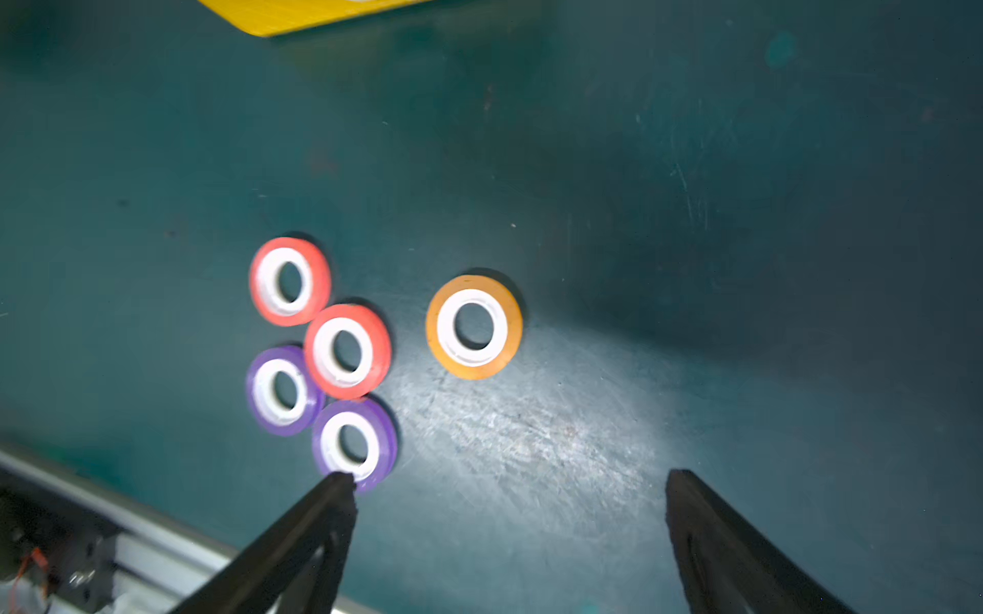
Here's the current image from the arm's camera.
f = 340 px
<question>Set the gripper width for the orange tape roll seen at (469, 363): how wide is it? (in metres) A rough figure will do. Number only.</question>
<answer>0.05</answer>
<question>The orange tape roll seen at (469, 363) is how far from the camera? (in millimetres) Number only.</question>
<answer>194</answer>
